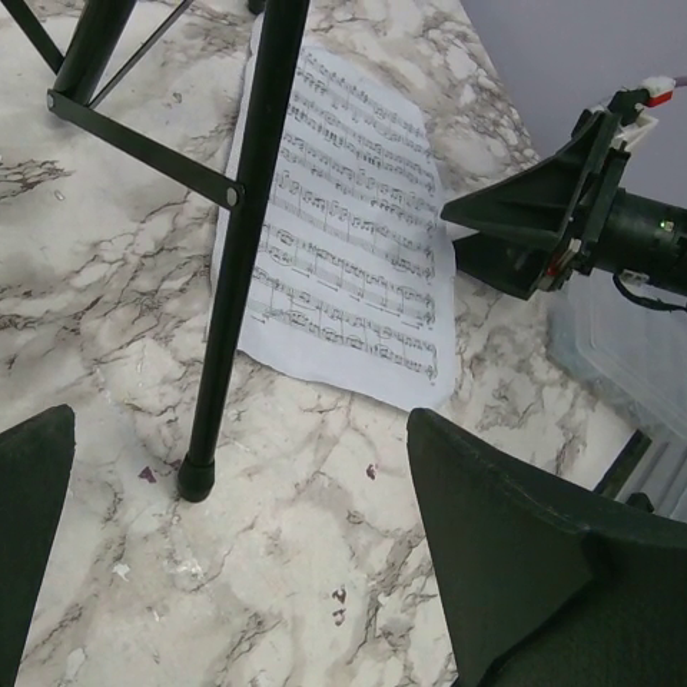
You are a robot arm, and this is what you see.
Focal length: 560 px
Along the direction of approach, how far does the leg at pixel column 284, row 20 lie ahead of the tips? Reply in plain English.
Approximately 4.0 in.
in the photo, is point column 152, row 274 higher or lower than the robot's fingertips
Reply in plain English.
In the photo, point column 152, row 274 appears higher than the robot's fingertips.
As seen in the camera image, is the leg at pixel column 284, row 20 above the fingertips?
Yes.
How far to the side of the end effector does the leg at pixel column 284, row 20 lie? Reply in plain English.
It's 0.5 in to the right.
